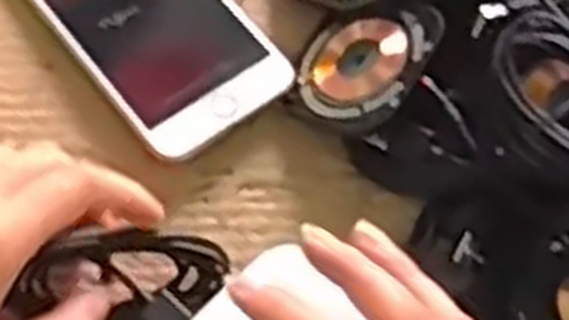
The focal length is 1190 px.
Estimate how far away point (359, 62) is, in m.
0.465
